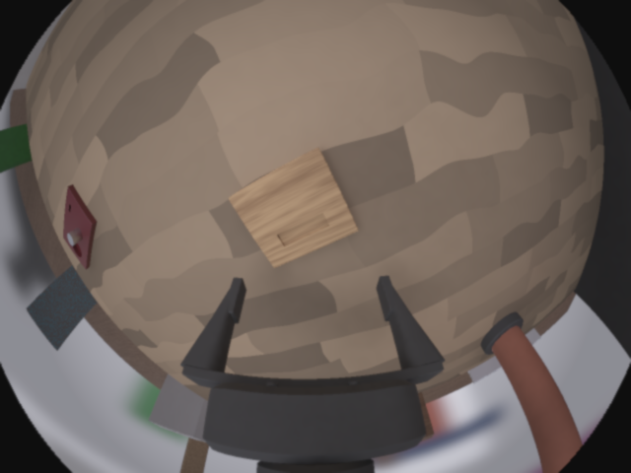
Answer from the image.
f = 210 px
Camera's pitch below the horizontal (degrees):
65
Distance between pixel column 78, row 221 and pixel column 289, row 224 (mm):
276
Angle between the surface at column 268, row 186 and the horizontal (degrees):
0
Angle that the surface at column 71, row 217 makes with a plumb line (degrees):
90
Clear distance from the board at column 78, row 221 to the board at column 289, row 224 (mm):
194
